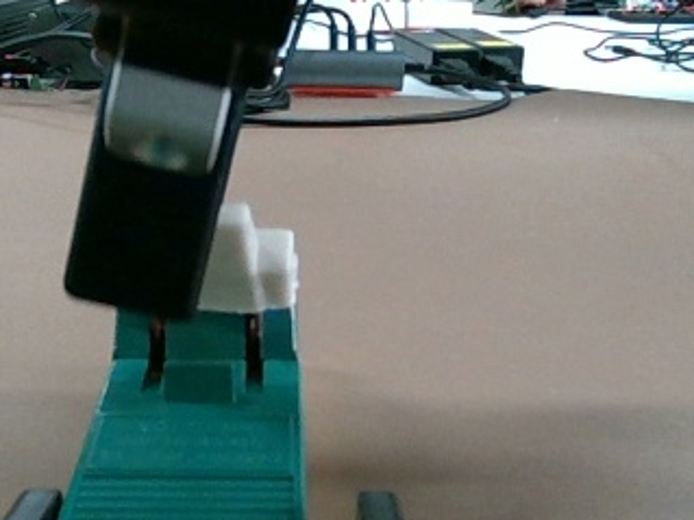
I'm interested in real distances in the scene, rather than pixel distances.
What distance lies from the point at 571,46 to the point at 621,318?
737mm

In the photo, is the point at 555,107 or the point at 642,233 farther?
the point at 555,107

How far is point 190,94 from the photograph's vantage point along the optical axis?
134 millimetres

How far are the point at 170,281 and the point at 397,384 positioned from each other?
0.115 meters

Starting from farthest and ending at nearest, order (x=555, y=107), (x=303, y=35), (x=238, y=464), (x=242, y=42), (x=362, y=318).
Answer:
1. (x=303, y=35)
2. (x=555, y=107)
3. (x=362, y=318)
4. (x=238, y=464)
5. (x=242, y=42)

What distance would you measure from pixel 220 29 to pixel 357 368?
14.8 centimetres

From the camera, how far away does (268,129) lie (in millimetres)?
530

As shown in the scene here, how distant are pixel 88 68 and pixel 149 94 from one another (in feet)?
1.804

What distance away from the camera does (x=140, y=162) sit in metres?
0.140

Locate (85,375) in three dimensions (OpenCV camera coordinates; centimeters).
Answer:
(-7.8, 3.4, 24.6)

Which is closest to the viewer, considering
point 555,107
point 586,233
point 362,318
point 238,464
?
point 238,464

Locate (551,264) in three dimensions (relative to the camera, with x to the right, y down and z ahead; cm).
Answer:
(8.0, 0.2, 34.1)

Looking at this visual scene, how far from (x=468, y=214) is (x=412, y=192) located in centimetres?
4.0

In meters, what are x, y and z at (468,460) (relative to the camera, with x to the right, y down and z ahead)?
(0.030, 0.050, 0.216)

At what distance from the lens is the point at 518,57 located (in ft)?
2.472

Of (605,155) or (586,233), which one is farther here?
(605,155)

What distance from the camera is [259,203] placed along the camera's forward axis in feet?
1.310

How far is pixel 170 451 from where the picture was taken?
15.7 centimetres

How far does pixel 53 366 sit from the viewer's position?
0.816 feet

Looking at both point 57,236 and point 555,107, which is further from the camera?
point 555,107

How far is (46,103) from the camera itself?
0.579 m

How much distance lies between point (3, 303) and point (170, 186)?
0.174 metres

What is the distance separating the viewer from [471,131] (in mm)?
540
